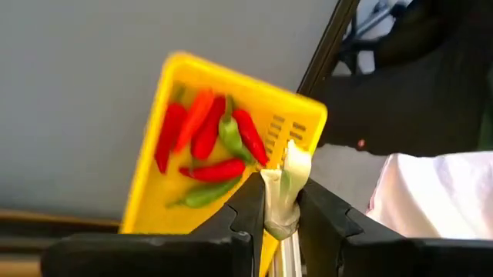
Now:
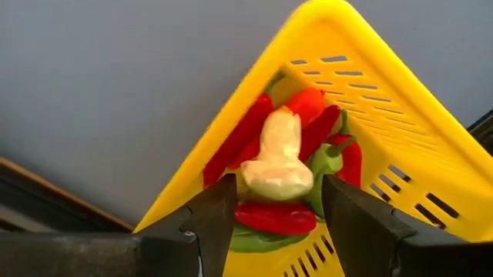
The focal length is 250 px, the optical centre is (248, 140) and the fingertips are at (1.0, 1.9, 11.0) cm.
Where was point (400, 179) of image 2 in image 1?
[280, 122]
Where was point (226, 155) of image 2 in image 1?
[166, 147]
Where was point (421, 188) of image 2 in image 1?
[290, 121]
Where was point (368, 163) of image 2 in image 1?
[259, 119]
